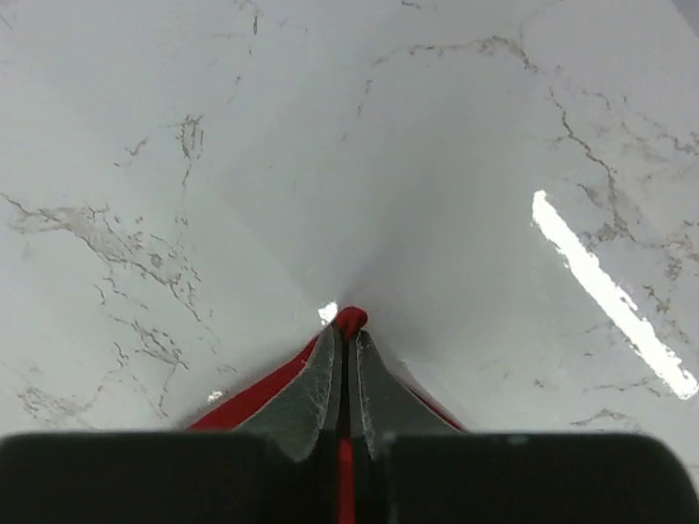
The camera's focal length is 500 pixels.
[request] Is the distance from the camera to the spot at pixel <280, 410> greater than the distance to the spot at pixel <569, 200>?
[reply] No
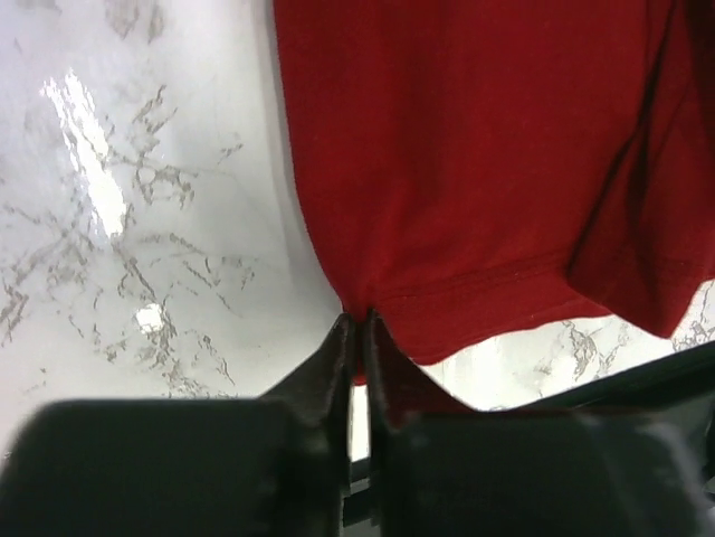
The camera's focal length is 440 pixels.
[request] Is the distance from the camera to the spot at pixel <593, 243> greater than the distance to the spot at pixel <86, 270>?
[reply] Yes
